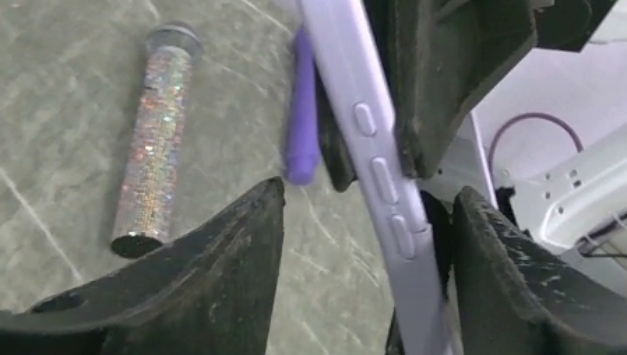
Tell me the distance from the camera to pixel <356, 201>.
Answer: About 25.5in.
how far is it pixel <115, 34> to pixel <0, 87>
Answer: About 4.9in.
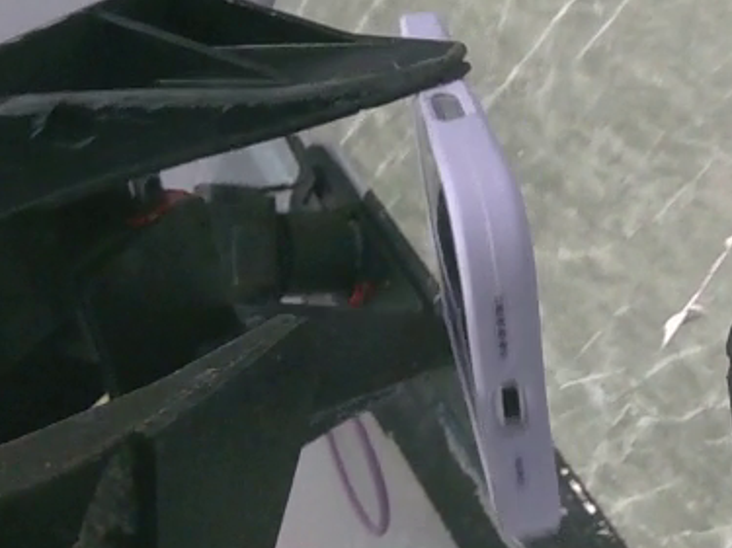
Tell me the distance from the camera to pixel <88, 57>.
Answer: About 7.6in.
how far is it pixel <135, 192> to pixel <463, 258>
Answer: About 4.9in.
